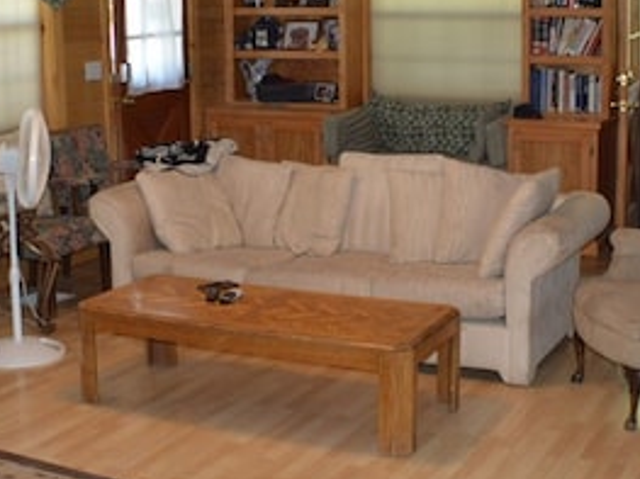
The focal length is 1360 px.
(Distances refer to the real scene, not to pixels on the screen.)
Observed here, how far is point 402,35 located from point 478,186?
134 inches

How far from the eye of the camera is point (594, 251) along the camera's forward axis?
860 centimetres

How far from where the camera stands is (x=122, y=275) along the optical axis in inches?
257

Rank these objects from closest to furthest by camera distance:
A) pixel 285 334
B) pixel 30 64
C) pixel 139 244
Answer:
1. pixel 285 334
2. pixel 139 244
3. pixel 30 64

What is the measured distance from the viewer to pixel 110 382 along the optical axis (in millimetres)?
6055

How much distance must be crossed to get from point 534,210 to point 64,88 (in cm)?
332

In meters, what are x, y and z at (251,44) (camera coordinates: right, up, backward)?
(-0.48, 1.39, -9.60)

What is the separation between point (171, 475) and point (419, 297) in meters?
1.51

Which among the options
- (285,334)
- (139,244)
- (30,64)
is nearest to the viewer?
(285,334)

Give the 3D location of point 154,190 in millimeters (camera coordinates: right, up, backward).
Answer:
(-811, 239, -6634)

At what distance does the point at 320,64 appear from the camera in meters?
9.71

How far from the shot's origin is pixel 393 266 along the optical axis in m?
6.30

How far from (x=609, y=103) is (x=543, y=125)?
18.2 inches

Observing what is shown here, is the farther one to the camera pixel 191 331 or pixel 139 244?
pixel 139 244

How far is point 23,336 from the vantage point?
674 cm

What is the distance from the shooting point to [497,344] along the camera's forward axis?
5.92 metres

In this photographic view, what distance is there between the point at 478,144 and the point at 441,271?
9.69 feet

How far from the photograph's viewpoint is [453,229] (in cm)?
637

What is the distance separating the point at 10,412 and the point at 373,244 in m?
1.93

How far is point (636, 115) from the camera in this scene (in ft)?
29.9

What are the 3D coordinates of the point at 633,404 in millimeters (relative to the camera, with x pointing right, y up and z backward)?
(1227, -644, -5418)
